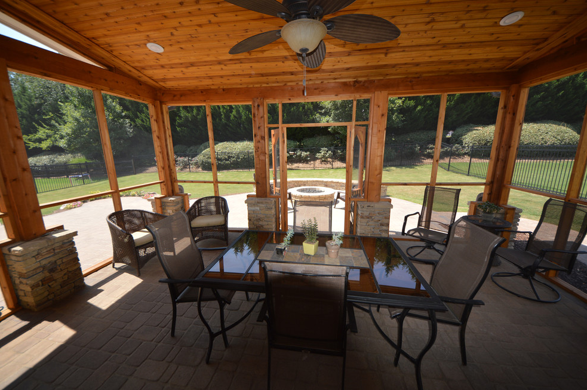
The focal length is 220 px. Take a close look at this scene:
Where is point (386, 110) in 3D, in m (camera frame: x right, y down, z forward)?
(1.66, -1.50, 3.88)

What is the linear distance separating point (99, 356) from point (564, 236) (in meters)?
5.14

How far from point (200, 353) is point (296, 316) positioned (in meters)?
1.23

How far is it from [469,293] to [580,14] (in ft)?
10.9

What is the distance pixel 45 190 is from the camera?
10382 millimetres

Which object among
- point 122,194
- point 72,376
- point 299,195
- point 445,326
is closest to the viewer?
point 72,376

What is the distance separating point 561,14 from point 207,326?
15.9 feet

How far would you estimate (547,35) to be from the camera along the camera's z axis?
270 cm

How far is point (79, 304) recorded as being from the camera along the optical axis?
269 centimetres

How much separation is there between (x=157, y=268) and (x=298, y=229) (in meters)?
2.34

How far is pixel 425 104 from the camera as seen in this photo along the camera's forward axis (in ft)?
44.6

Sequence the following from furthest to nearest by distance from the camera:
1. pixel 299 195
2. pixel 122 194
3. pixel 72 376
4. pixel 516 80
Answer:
pixel 122 194 → pixel 299 195 → pixel 516 80 → pixel 72 376

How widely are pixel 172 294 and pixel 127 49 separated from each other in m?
3.44

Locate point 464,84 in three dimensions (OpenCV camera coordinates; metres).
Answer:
(2.93, -1.89, 3.70)

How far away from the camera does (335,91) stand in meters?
3.95

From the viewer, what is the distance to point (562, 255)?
2514 mm

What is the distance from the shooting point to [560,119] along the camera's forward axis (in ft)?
37.8

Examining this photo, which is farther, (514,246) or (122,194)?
(122,194)

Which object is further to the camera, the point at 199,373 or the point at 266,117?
the point at 266,117

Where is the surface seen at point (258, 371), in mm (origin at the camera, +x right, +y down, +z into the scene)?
(-287, 1483, 1826)

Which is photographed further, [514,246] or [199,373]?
[514,246]

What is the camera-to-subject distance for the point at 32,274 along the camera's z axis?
2506mm

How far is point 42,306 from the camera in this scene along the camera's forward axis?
8.51ft
